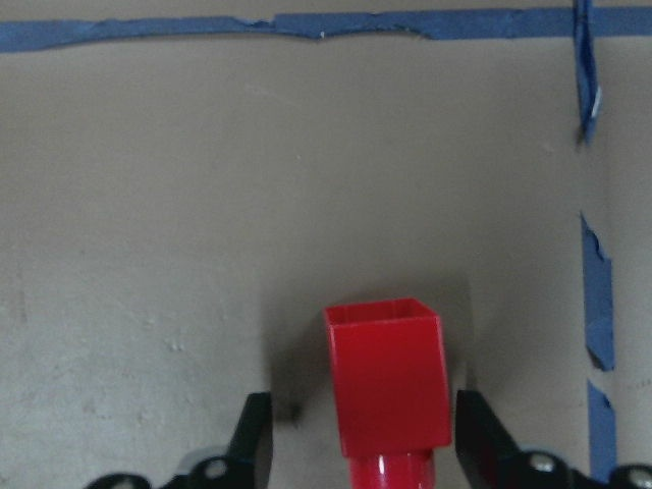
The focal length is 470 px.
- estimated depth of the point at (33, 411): 0.155 m.
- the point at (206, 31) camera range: 0.155 m.
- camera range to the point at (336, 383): 0.128 m.
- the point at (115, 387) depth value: 0.156 m.
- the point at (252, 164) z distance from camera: 0.156 m.
